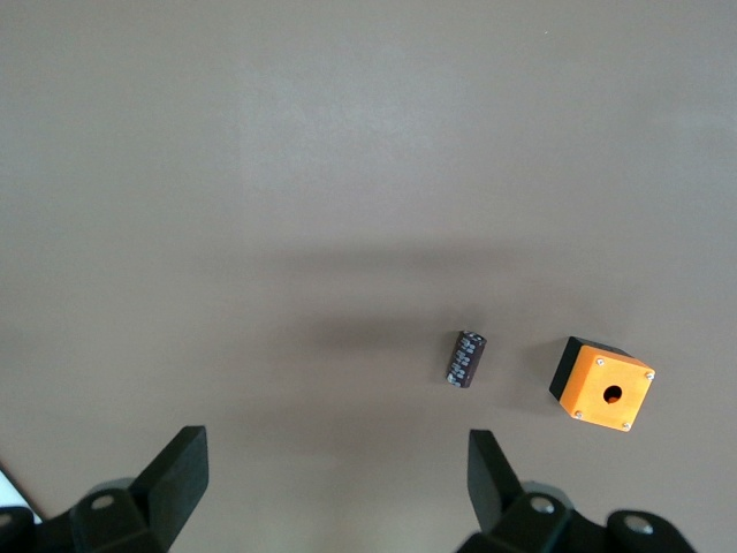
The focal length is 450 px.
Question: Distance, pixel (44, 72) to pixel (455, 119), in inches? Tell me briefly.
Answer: Just about 17.2 inches.

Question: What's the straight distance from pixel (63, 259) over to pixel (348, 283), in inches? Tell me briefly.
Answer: It's about 12.9 inches.

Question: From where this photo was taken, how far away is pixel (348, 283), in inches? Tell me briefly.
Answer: It's 20.5 inches away.

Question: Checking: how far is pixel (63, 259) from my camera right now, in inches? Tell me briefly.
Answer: That's 20.0 inches.

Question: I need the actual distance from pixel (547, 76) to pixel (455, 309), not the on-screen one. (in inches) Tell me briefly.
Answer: My estimate is 10.8 inches.

